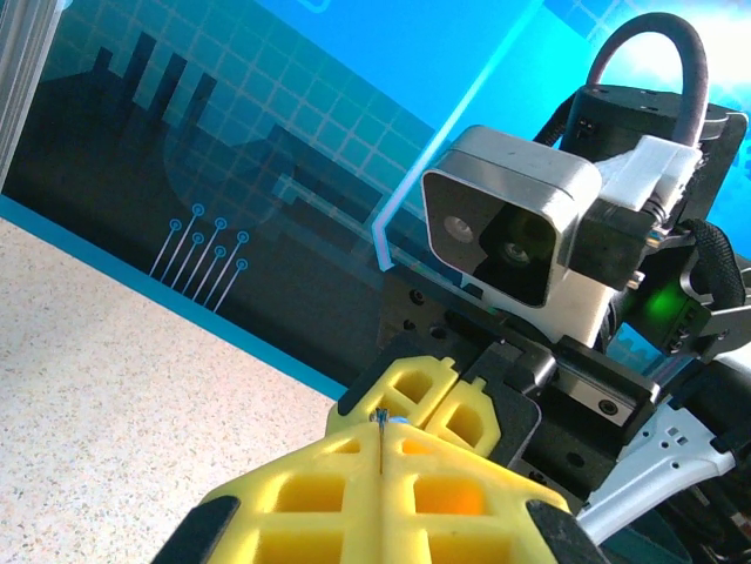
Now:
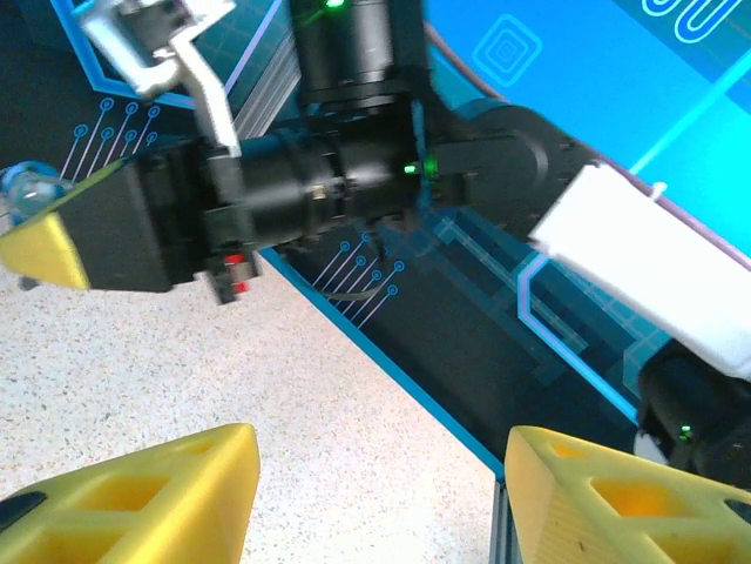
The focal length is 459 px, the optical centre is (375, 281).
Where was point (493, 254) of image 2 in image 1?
[342, 207]
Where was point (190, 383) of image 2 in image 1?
out of view
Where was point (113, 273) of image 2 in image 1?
moved
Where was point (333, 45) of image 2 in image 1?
moved
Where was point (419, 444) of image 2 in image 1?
[299, 426]
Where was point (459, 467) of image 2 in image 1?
hidden
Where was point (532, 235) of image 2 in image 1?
moved
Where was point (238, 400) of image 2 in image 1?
[54, 456]
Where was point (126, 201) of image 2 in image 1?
out of view
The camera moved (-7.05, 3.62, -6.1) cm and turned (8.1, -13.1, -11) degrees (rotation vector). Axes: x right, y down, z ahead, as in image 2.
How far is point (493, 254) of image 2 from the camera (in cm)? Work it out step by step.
Match in image 1: (342, 207)
Lens distortion: small
Corrected for the turn = (342, 207) rotated by (-8.1, 13.1, 11) degrees = (455, 277)
Parallax in x = 455 - 493 = -38 px
Pixels from centre = 455 - 375 = 80 px
Depth = (focal length × move right - pixels from centre × move ahead) / parallax = (459 × (-7.05) - 80 × (-6.1)) / (-38) = (-3235.95 - (-488)) / (-38) = -2747.95 / (-38) = 72.3 cm
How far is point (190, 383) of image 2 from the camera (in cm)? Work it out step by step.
Match in image 1: out of view, so can't triangulate
Depth ≈ 47.3 cm
